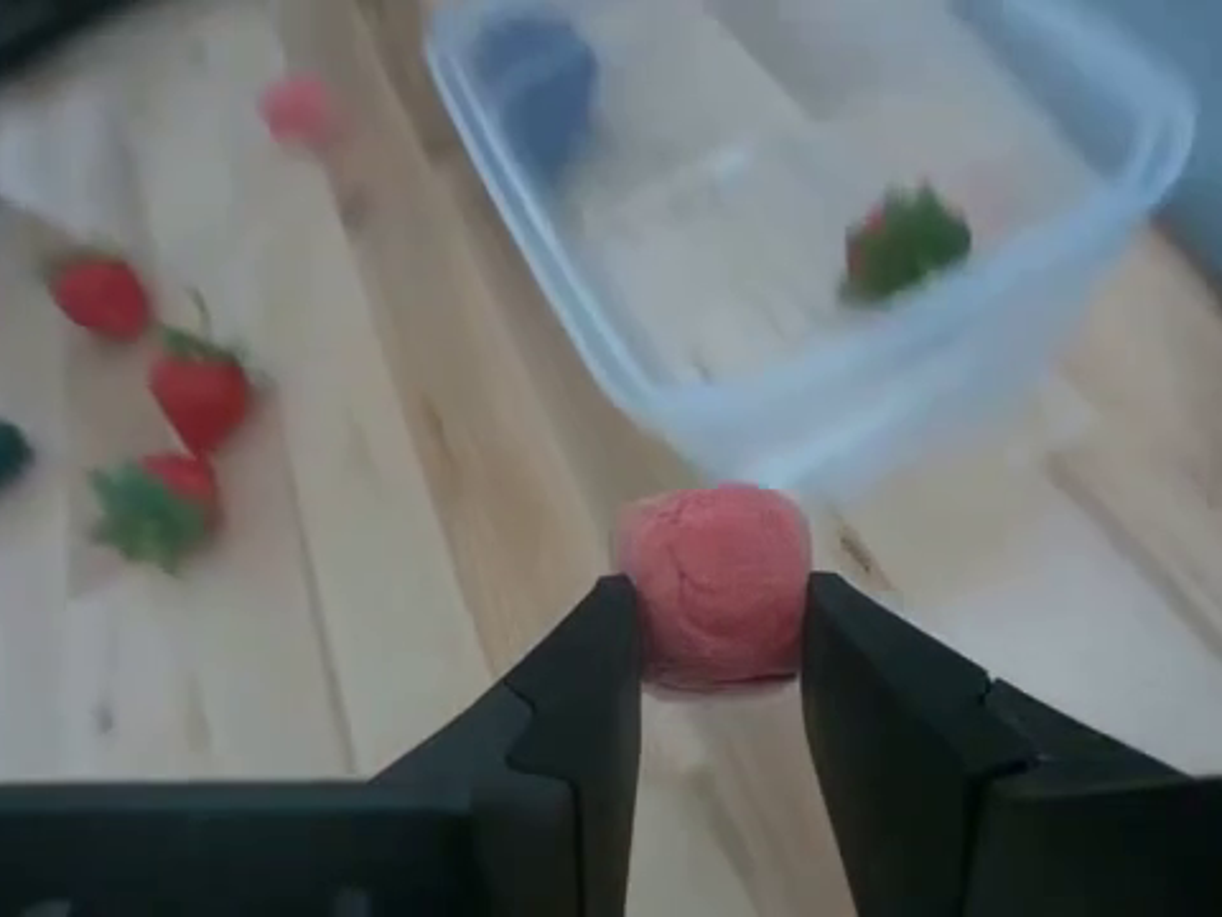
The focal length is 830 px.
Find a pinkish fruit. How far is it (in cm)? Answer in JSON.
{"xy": [714, 587], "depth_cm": 10.2}
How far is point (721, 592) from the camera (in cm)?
10.1
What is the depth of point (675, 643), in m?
0.102
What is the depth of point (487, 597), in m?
0.239
